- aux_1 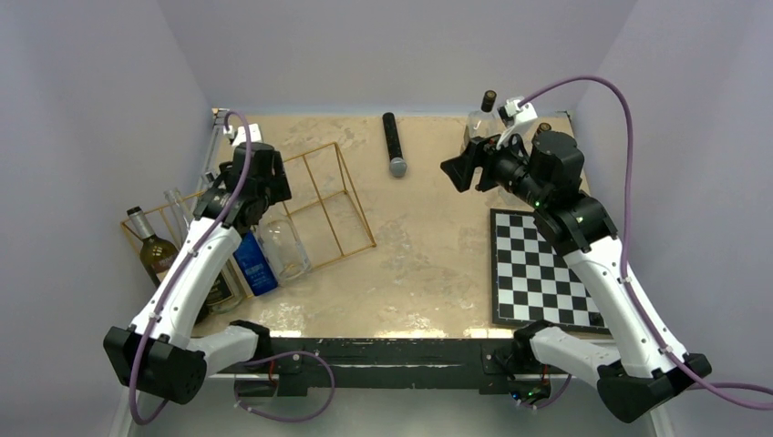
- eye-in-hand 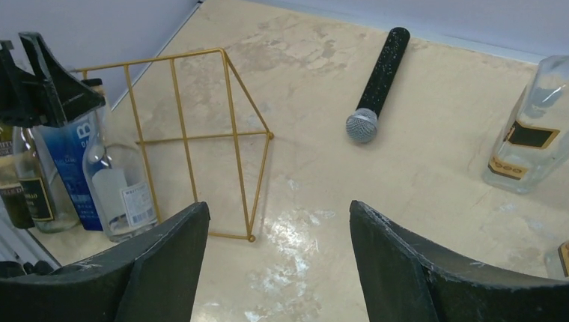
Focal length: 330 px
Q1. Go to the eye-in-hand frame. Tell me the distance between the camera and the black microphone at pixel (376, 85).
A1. 21.3 inches

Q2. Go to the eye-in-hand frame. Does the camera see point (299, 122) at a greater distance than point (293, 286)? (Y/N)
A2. Y

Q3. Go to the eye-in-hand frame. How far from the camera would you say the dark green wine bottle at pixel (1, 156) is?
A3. 22.0 inches

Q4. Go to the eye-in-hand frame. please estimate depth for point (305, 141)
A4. 22.6 inches

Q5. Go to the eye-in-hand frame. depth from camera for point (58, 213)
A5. 22.2 inches

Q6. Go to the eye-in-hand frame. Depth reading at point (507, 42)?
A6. 21.8 inches

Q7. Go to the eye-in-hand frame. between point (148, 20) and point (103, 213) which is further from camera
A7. Point (148, 20)

